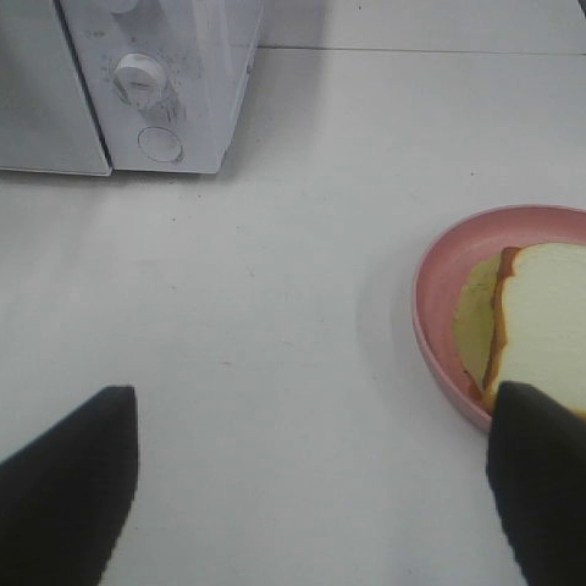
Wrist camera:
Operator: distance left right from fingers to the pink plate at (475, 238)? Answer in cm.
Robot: right 13.1 cm
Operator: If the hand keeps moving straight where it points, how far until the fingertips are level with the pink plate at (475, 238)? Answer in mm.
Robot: 343 mm
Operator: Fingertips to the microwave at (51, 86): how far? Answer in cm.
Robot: 44.0 cm
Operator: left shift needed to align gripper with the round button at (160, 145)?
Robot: yes
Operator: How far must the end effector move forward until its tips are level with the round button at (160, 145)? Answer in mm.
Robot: 411 mm
